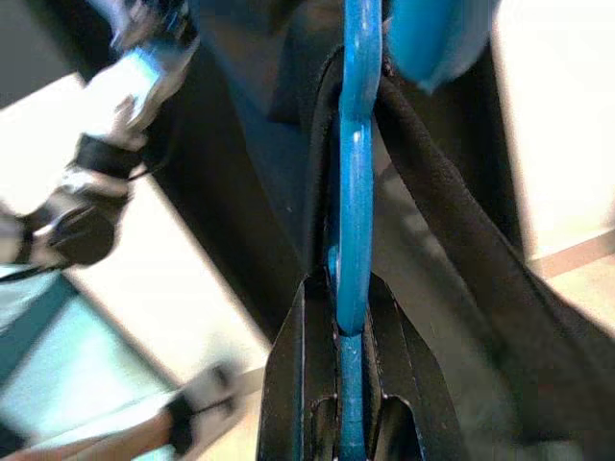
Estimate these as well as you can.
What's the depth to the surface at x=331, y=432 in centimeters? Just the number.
6.7
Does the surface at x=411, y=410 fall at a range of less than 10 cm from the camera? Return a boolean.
true
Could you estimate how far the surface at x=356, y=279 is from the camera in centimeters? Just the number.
7.4
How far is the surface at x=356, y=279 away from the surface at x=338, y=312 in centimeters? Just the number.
0.8
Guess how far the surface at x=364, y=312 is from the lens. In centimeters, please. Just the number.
7.6
